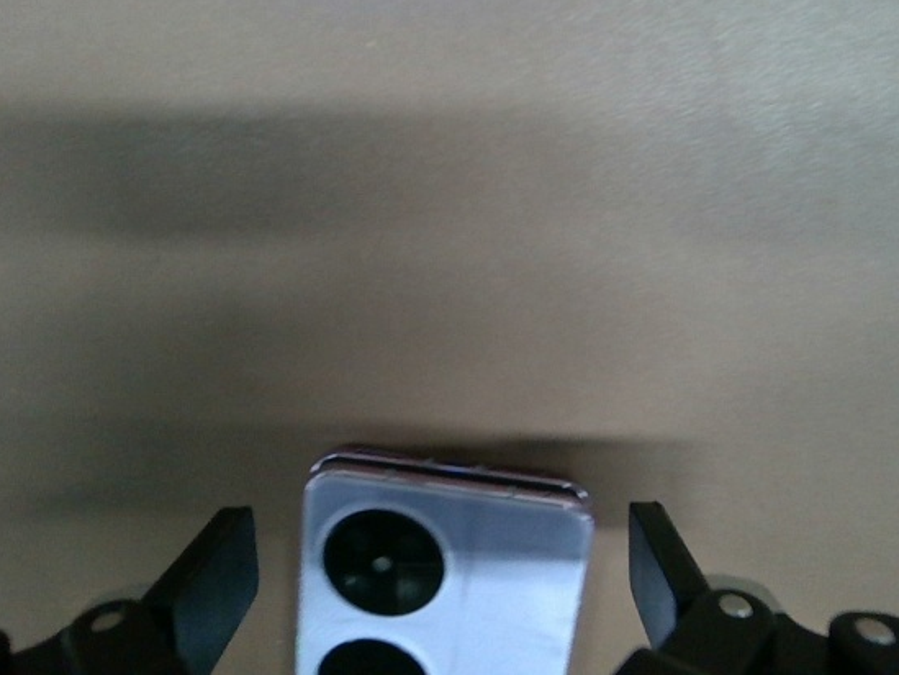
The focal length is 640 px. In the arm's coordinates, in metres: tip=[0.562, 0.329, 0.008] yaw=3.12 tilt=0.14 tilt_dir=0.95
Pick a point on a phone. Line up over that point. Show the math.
Phone: pixel (444, 570)
Where the gripper would land: (443, 515)
Offset right in the image ≈ 0.001 m
Offset up in the image ≈ -0.012 m
Image right, in the arm's axes = (cos(yaw), sin(yaw)) = (cos(3.12), sin(3.12)) = (-1.000, 0.022)
Image up, in the arm's axes = (-sin(yaw), cos(yaw)) = (-0.022, -1.000)
Move = offset right × image right + offset up × image up = 0.001 × (-1.000, 0.022) + (-0.012) × (-0.022, -1.000) = (-0.001, 0.012) m
Target = tip + move = (0.562, 0.329) + (-0.001, 0.012) = (0.561, 0.341) m
Length of the move = √((-0.001)² + 0.012²) = 0.012 m
Already lined up (within 0.02 m)? 0.012 < 0.02, so yes
